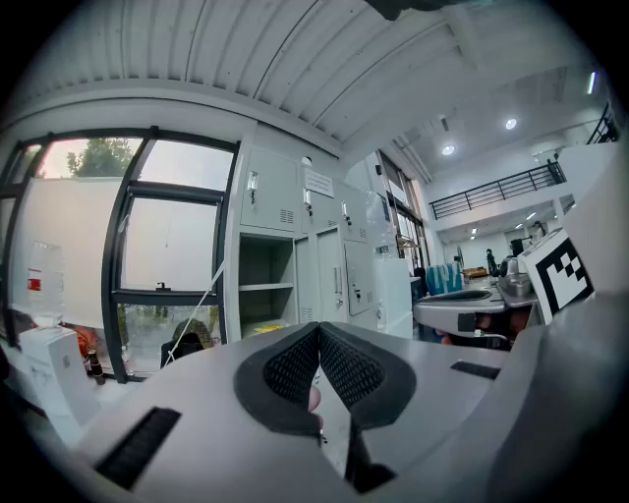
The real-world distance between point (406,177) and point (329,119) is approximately 5.3 m.
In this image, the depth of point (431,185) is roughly 5.1 m.
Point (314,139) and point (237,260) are 1.7 m apart.
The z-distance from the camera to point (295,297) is 0.6 m.
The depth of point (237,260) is 0.5 m.
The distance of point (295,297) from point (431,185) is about 7.4 m.
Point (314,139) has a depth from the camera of 1.5 m.
